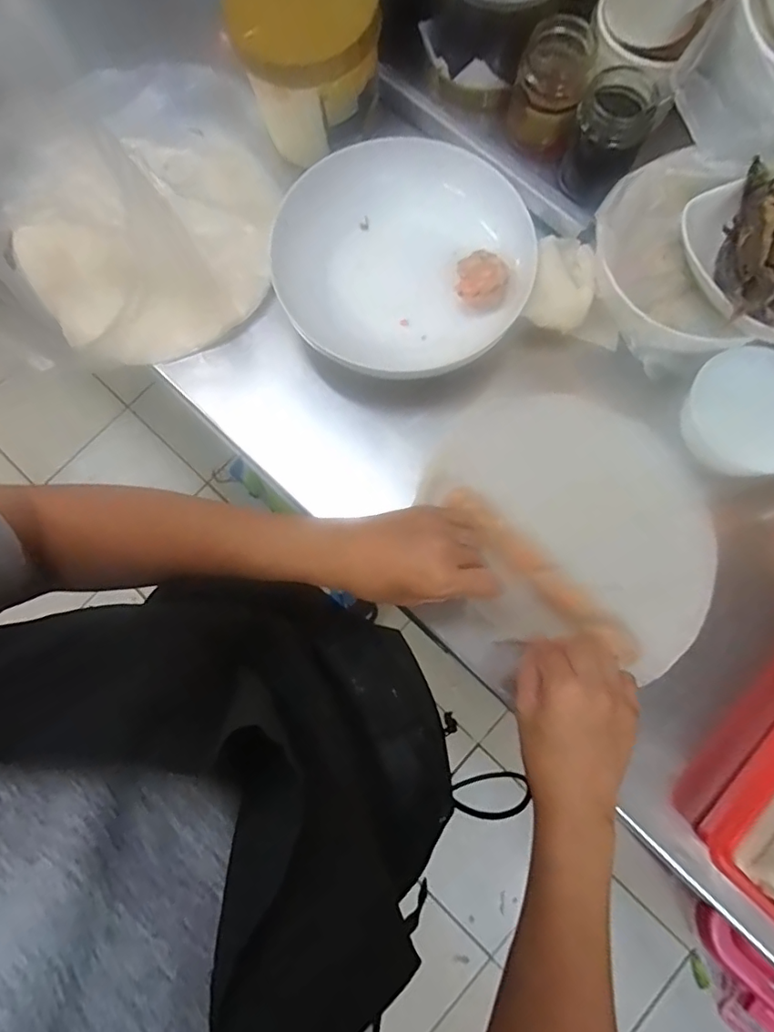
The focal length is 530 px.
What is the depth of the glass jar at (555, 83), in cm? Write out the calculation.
Endpoints: (574, 14), (528, 152)
Physical span ≈ 13.4 cm
Apparent span = √((574 − 528)² + (152 − 14)²) = 145 px
Distance from the camera = focal length × physical span ÷ apparent span = 530 × 13.4 ÷ 145 = 49.0 cm
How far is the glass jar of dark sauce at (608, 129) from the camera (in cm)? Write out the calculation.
Endpoints: (640, 68), (576, 203)
Physical span ≈ 13.7 cm
Apparent span = √((640 − 576)² + (203 − 68)²) = 149 px
Distance from the camera = focal length × physical span ÷ apparent span = 530 × 13.7 ÷ 149 = 48.7 cm
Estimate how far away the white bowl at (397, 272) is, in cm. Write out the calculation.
Endpoints: (269, 257), (537, 257)
Physical span ≈ 23.8 cm
Apparent span = 537 − 269 = 268 px
Distance from the camera = focal length × physical span ÷ apparent span = 530 × 23.8 ÷ 268 = 47.1 cm
